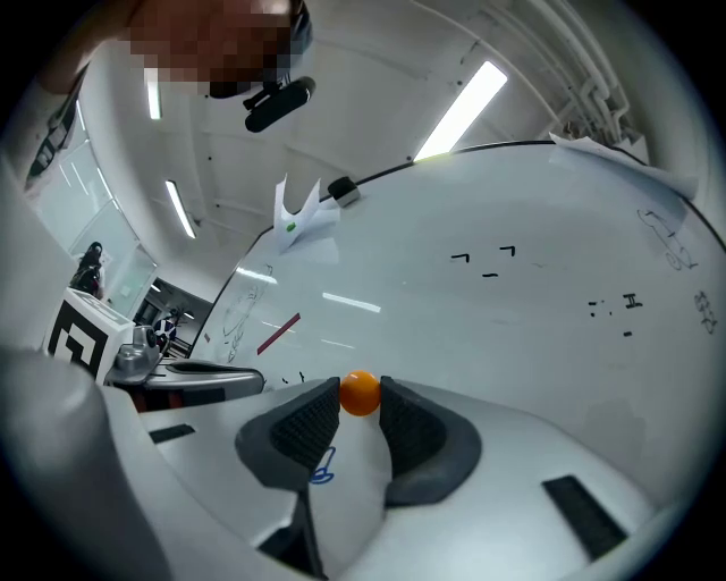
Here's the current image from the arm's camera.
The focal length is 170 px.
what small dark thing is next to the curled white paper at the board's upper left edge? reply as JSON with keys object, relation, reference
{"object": "small dark block", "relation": "next to", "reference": "curled white paper"}
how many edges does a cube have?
12 edges
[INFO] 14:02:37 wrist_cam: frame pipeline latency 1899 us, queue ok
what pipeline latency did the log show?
1899 us
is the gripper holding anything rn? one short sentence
It's holding a small orange ball between its black fingertips.
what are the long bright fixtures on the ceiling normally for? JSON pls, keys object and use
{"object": "ceiling light", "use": "lighting the room"}
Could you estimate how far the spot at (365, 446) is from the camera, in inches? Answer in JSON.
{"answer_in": 3.7}
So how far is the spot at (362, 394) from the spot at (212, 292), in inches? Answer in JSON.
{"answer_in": 205.1}
